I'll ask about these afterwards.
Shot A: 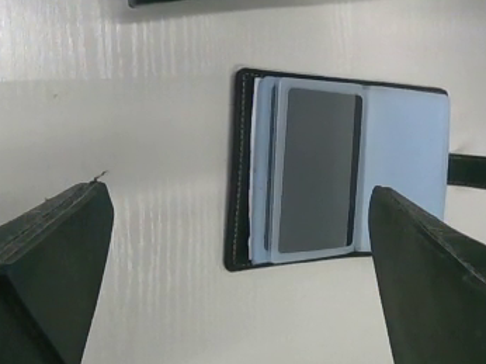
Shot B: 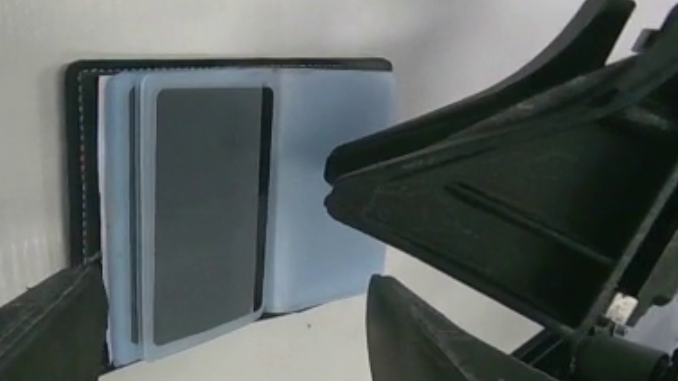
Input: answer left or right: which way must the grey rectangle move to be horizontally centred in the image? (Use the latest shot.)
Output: right
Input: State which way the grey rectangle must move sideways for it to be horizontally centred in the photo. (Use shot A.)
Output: left
